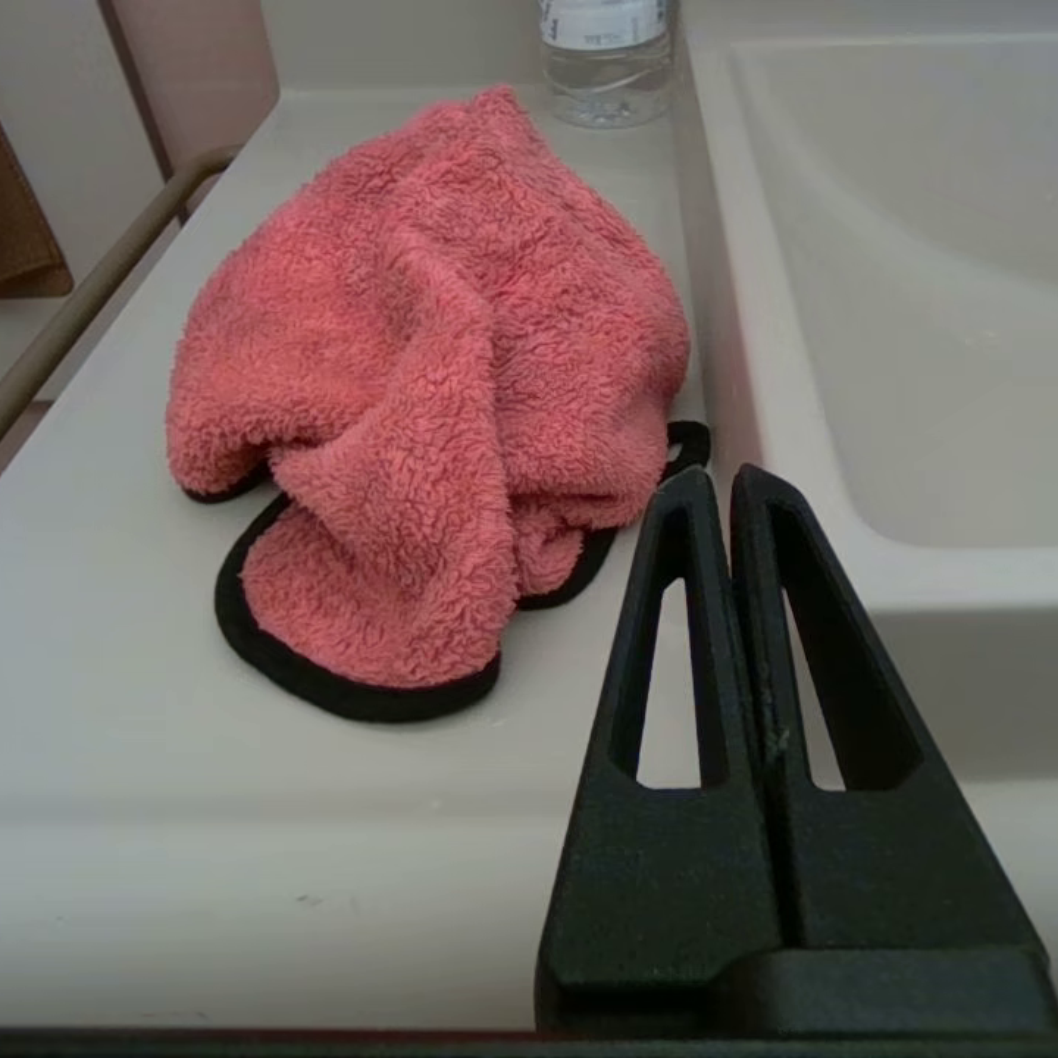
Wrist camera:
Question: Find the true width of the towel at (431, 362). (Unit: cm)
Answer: 15.1 centimeters

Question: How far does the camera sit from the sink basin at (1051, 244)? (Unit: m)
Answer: 0.463 meters

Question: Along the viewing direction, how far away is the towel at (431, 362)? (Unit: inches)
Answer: 8.4 inches

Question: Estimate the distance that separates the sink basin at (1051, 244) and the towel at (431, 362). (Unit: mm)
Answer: 368 millimeters

